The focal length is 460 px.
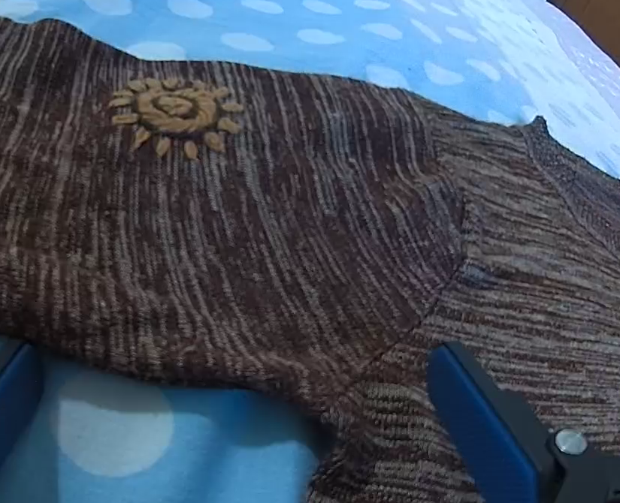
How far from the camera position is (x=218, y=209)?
6.02 inches

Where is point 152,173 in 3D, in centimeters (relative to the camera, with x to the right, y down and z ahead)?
(-5.5, -2.7, 15.3)

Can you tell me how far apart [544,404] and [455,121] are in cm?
15.9

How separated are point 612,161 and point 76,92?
41.5 cm

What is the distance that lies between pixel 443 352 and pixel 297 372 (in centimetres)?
3.8

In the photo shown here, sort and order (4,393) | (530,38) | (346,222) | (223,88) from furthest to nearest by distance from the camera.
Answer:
1. (530,38)
2. (223,88)
3. (346,222)
4. (4,393)

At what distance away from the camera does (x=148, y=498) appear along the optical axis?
3.65 inches

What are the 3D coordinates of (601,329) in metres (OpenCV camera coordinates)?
(0.136, 0.038, 0.181)

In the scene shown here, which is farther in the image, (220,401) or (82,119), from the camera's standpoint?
(82,119)

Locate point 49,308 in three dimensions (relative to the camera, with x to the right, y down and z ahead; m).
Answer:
(-0.064, 0.015, 0.101)

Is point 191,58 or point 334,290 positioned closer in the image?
point 334,290

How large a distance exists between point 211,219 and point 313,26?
20.5cm

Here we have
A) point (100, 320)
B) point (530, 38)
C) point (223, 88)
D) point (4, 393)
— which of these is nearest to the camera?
point (4, 393)

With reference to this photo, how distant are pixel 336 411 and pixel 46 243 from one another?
0.093 metres

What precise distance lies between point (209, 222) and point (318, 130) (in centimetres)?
7.4

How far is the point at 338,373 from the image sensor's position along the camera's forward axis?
4.96 inches

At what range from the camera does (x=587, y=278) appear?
200 mm

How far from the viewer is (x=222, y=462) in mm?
106

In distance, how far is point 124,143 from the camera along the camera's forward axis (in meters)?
0.157

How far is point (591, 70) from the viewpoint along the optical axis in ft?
1.964

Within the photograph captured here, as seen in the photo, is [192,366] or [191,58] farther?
[191,58]

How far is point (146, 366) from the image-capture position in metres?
0.106

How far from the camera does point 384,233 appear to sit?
170mm
